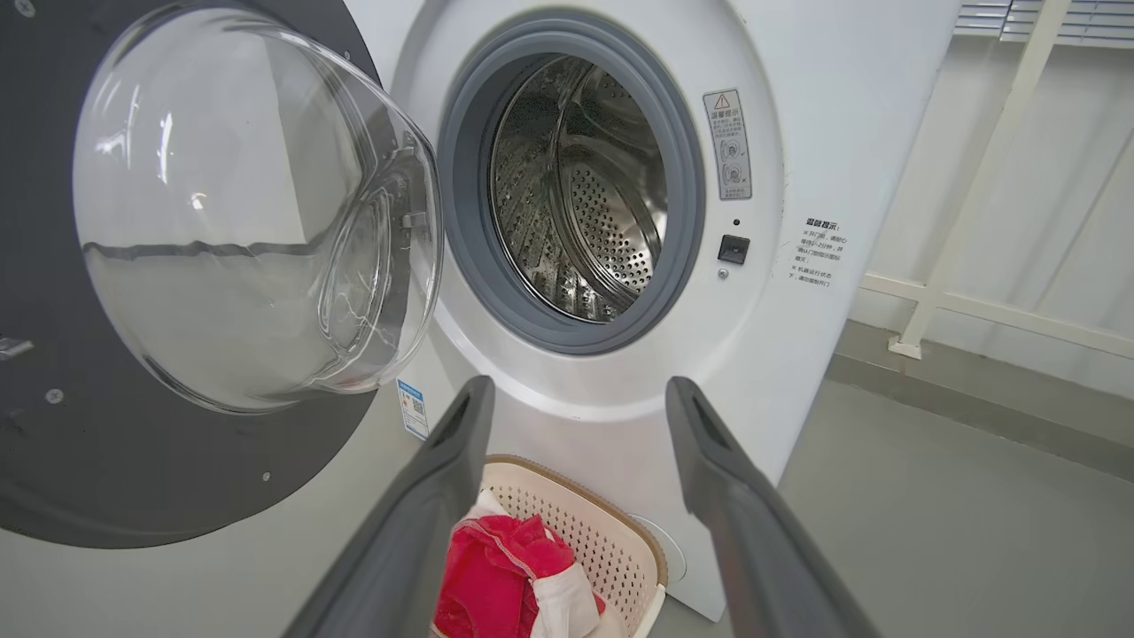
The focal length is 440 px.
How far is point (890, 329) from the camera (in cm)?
104.4
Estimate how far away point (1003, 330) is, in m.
0.96
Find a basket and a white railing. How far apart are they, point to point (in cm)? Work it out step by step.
Basket: at (616, 548), depth ~ 49.6 cm
White railing: at (931, 298), depth ~ 91.0 cm
Gap across the image ~ 79.2 cm
Depth gap = 91.0 - 49.6 = 41.4 cm
Total distance = sqrt(gap across the image**2 + depth gap**2) = sqrt(79.2**2 + 41.4**2) = 89.4 cm
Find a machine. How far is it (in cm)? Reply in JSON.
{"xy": [632, 156], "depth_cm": 69.1}
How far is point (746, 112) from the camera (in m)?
0.32
